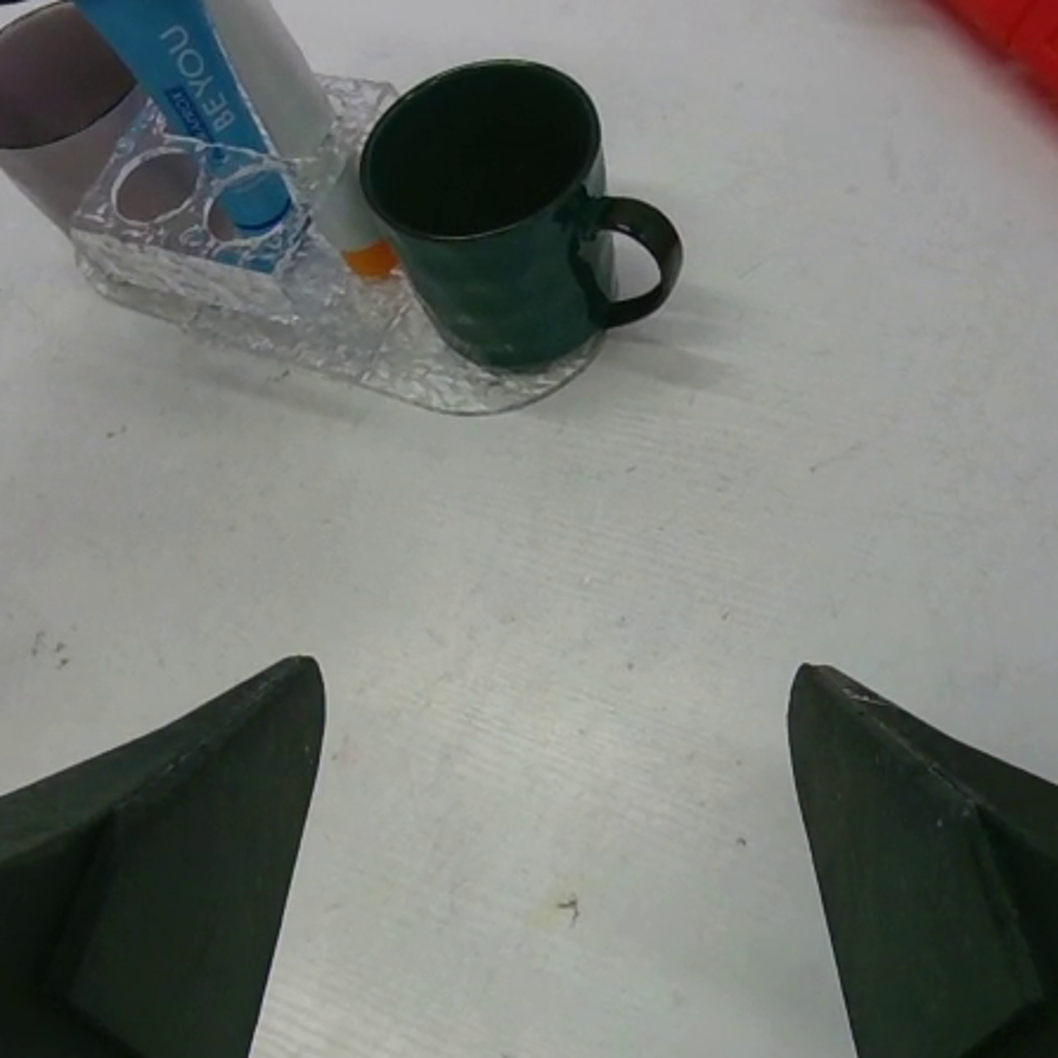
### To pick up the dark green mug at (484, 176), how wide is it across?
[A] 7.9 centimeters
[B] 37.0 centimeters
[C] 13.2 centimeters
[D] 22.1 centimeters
A

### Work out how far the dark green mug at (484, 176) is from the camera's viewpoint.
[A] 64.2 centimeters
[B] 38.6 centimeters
B

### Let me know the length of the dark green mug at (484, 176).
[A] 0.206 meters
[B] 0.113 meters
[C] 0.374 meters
B

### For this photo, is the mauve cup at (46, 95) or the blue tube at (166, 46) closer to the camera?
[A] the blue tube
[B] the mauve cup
A

